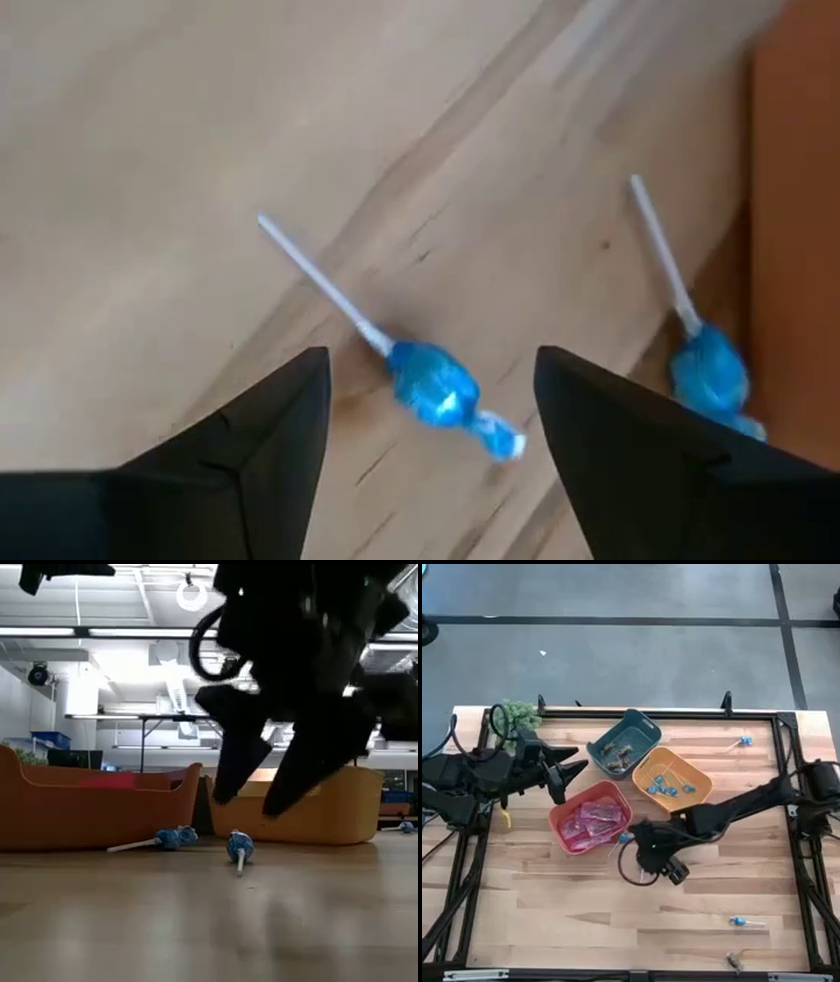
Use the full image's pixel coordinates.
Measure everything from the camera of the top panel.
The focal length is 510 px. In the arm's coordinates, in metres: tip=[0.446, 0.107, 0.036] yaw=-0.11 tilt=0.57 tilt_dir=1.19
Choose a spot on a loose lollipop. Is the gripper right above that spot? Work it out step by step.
Loose lollipop: at (430, 381)
Going straight down, the gripper lands at: (417, 368)
Error right in the image ≈ 0.003 m
Error up in the image ≈ -0.003 m
Image right, in the arm's axes = (cos(yaw), sin(yaw)) = (cos(-0.11), sin(-0.11)) = (0.994, -0.110)
Image up, in the arm's axes = (-sin(yaw), cos(yaw)) = (0.110, 0.994)
Move = error right * image right + error up * image up = 0.003 * (0.994, -0.110) + (-0.003) * (0.110, 0.994) = (0.003, -0.003) m
Goal = tip + move = (0.446, 0.107) + (0.003, -0.003) = (0.449, 0.104) m
Length of the move = sqrt(0.003^2 + (-0.003)^2) = 0.004 m
Lined up (within 0.02 m)? 0.004 < 0.02, so yes
